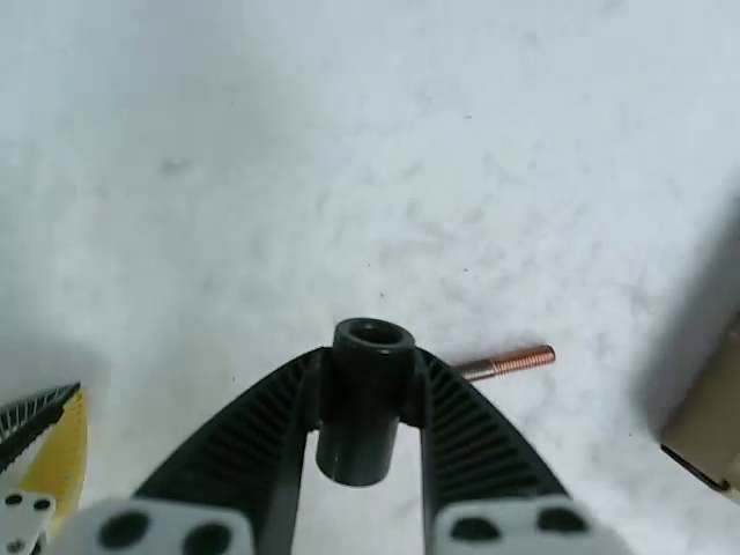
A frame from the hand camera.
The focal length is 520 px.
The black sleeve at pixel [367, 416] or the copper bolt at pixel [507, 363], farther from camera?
The copper bolt

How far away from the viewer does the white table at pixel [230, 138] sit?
24.9 centimetres

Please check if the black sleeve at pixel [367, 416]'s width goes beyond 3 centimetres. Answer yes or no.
No

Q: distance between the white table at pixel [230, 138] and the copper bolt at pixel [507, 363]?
16.7 centimetres

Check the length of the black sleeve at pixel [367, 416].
4.1 centimetres

